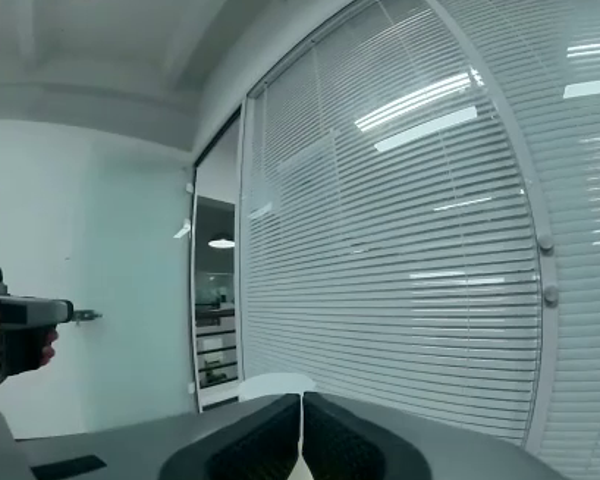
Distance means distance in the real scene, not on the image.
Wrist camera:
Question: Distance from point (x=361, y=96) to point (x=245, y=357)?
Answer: 1274 mm.

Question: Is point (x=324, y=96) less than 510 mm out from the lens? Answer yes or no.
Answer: No.

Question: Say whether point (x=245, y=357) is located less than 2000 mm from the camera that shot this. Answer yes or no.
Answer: Yes.

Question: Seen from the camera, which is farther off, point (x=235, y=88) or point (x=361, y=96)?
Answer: Point (x=235, y=88).

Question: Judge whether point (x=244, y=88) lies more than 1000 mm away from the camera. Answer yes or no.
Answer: Yes.

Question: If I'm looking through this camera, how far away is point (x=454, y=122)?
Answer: 523 mm.

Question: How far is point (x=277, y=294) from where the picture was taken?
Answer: 916 mm.

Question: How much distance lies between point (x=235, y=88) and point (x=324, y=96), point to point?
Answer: 1030 mm.

